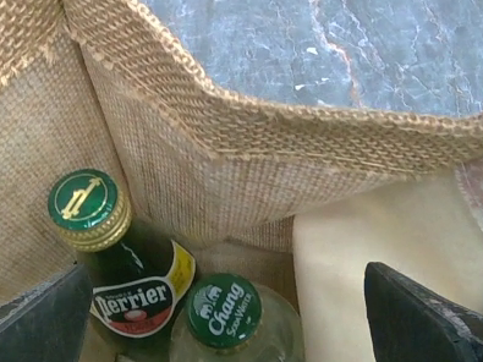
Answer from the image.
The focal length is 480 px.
Query: With y growing downward, would a filter keeping objects whose y is smaller than the y of the green-capped bottle at 142,273 keep the Chang bottle at 237,341?
1: yes
2: no
Result: 2
Query: If the canvas bag at 25,71 swapped spots with whatever lies at the centre of the frame, would the centre item head left or right?
1: right
2: left
Result: 2
Query: Pushing it away from the image centre, which direction does the green-capped bottle at 142,273 go: right or left?
1: left
2: right
Result: 1
Query: To shift a digital zoom from framing the green-capped bottle at 142,273 to framing the Chang bottle at 237,341, which horizontal direction must the view pan in the image, right or left?
1: right
2: left
Result: 1
